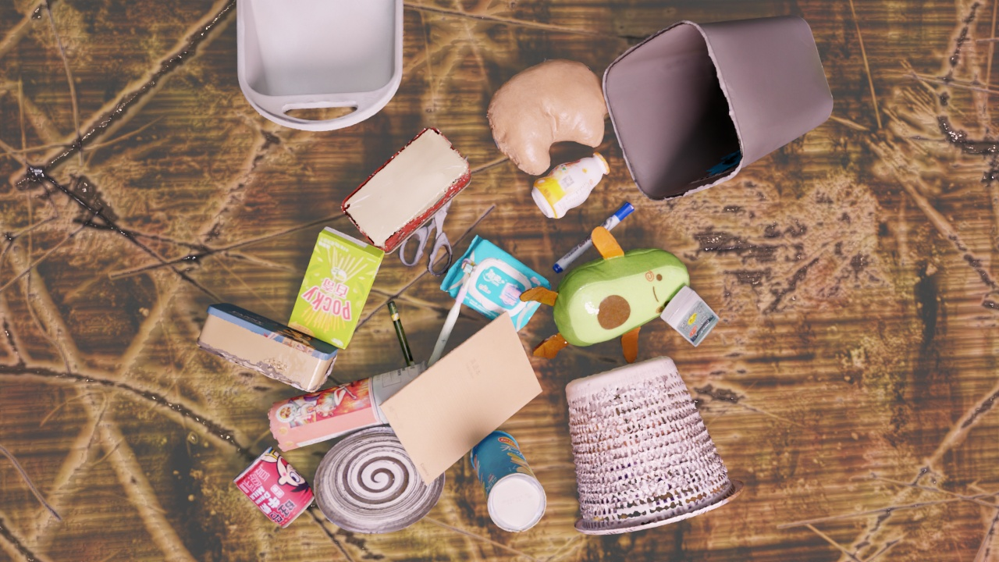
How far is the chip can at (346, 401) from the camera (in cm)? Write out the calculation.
Edge pixels: (268, 412), (426, 368)
Actual span parallel to the image plane ≈ 22.1 cm
Span in the image = √((426 - 268)² + (412 - 368)²) = 164 px
Focal length ≈ 720 px
Distance from the camera = focal length × actual span / span in the image = 720 × 22.1 / 164 = 97.0 cm
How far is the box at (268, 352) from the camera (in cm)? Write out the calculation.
Edge pixels: (205, 319), (331, 371)
Actual span parallel to the image plane ≈ 18.1 cm
Span in the image = √((331 - 205)² + (371 - 319)²) = 136 px
Distance from the camera = focal length × actual span / span in the image = 720 × 18.1 / 136 = 95.8 cm
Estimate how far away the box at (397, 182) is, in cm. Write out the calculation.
Edge pixels: (360, 233), (455, 149)
Actual span parallel to the image plane ≈ 17.1 cm
Span in the image = √((455 - 360)² + (233 - 149)²) = 127 px
Distance from the camera = focal length × actual span / span in the image = 720 × 17.1 / 127 = 96.9 cm
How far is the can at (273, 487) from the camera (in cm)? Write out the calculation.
Edge pixels: (252, 462), (302, 512)
Actual span parallel to the image plane ≈ 9.6 cm
Span in the image = √((302 - 252)² + (512 - 462)²) = 71 px
Distance from the camera = focal length × actual span / span in the image = 720 × 9.6 / 71 = 97.4 cm
